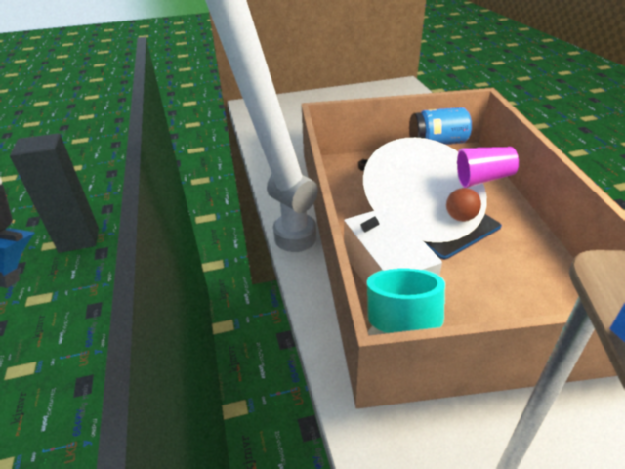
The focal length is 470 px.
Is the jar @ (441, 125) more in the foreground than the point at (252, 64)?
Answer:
No
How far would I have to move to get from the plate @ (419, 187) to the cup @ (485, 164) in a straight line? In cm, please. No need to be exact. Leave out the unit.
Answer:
12
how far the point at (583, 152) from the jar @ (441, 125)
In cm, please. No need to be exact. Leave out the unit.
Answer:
185
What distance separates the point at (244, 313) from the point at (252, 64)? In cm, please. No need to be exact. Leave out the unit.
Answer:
115
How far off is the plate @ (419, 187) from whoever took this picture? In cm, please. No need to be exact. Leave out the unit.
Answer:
83
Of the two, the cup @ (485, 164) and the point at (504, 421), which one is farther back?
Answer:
cup @ (485, 164)
